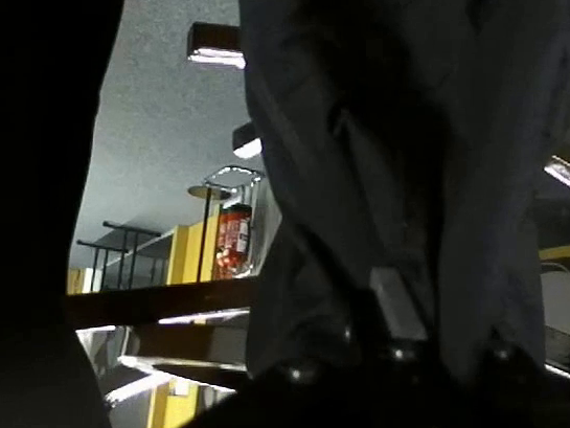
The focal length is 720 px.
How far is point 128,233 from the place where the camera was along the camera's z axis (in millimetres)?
7309

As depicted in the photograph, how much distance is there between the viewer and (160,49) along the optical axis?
3.420 meters

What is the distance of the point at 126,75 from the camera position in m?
3.733

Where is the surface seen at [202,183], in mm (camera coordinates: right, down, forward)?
(-619, -226, 5361)

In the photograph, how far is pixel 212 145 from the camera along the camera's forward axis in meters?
4.610

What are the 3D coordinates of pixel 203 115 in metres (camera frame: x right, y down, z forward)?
(-0.474, -0.571, 4.167)

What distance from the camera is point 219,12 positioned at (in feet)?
10.056

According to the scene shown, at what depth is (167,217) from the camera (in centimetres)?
649.2

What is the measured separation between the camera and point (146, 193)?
19.035 feet

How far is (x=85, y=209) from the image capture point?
21.356ft

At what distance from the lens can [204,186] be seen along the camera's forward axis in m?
5.231
